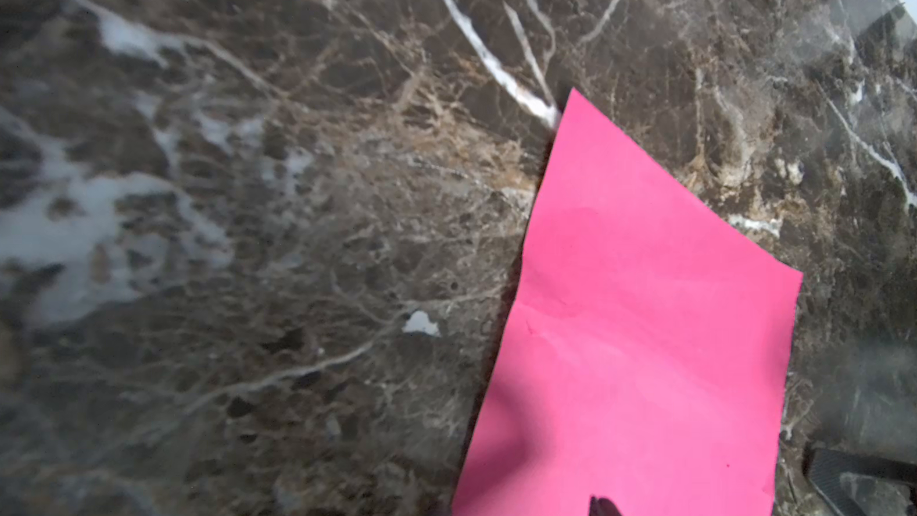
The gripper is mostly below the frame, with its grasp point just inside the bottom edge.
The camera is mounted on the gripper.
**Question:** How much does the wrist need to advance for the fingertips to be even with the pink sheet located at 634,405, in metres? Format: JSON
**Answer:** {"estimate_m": 0.040}

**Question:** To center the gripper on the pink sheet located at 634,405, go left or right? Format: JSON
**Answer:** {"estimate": "right"}

